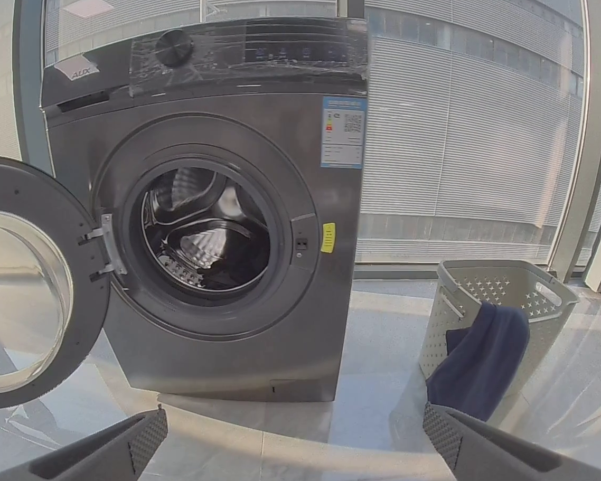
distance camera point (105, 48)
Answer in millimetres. 352 mm
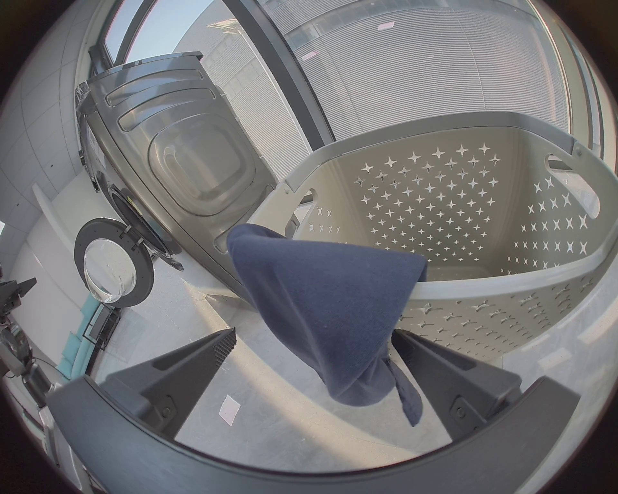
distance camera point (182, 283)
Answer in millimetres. 1051 mm
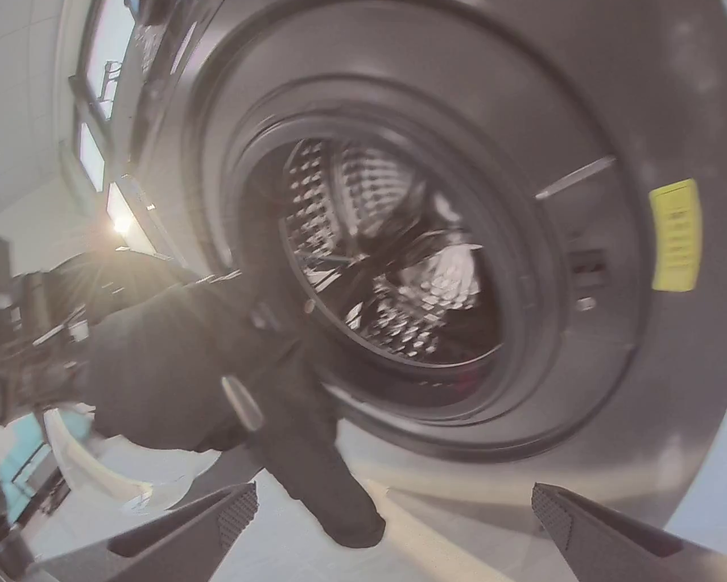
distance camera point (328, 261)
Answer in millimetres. 622 mm
